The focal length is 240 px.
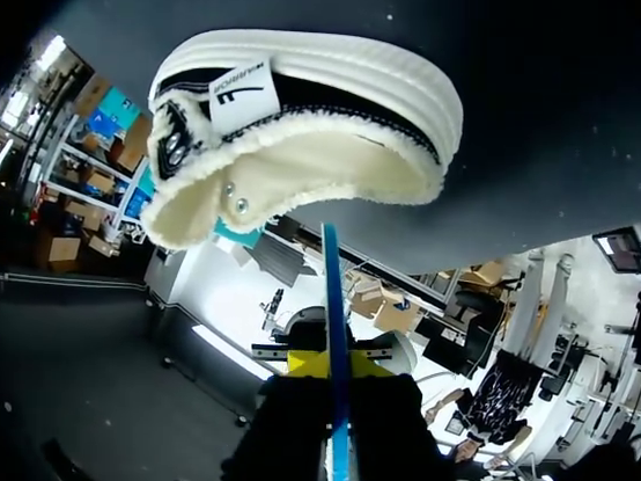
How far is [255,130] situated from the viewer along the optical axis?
0.088 metres

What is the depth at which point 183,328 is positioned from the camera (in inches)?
147.72

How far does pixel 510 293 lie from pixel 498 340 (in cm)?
51.9

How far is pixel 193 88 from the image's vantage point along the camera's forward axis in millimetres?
111

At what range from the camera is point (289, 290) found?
138.28 inches

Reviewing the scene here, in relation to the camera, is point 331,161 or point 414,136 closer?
point 414,136

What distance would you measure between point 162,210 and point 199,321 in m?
4.556

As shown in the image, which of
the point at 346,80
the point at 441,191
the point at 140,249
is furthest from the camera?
the point at 140,249

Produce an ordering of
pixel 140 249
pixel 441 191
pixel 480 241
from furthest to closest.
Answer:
pixel 140 249 > pixel 480 241 > pixel 441 191

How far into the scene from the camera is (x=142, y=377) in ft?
9.392

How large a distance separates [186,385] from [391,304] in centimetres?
400.2

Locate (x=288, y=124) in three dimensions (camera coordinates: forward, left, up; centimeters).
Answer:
(8.6, 1.3, 4.5)

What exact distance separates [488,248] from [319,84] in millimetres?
225

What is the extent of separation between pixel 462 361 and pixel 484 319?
772 mm

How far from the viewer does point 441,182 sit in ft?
0.306

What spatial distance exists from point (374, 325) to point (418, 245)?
1.514m

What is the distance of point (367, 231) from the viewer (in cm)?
43.0

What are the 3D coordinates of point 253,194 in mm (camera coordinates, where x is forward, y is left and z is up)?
(165, 47, 33)

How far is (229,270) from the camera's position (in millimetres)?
3821

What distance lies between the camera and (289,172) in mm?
157

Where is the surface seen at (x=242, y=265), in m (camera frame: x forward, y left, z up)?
(3.664, 1.226, -0.384)

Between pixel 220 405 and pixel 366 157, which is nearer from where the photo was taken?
pixel 366 157

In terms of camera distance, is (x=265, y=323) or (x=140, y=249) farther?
(x=140, y=249)
